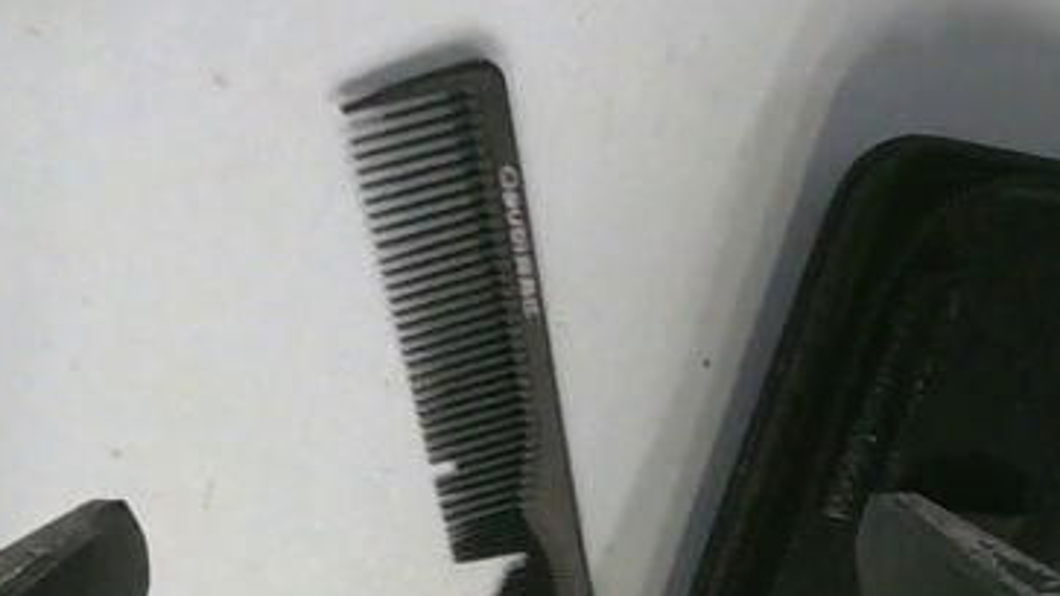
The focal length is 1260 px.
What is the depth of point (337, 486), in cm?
24.8
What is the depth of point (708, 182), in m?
0.24
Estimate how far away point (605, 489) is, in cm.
26.5
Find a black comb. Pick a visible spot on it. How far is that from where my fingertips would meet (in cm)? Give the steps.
Where the fingertips would meet: at (497, 534), depth ≈ 14.9 cm
Black comb: at (486, 436), depth ≈ 25.2 cm
Forward = object depth - fingertip depth = 25.2 - 14.9 = 10.3 cm
Right of the fingertips ≈ -0.3 cm
Down from the fingertips ≈ -0.6 cm
Straight-line distance = sqrt(forward^2 + right^2 + down^2) = sqrt(10.3^2 + (-0.3)^2 + (-0.6)^2) = 10.3 cm
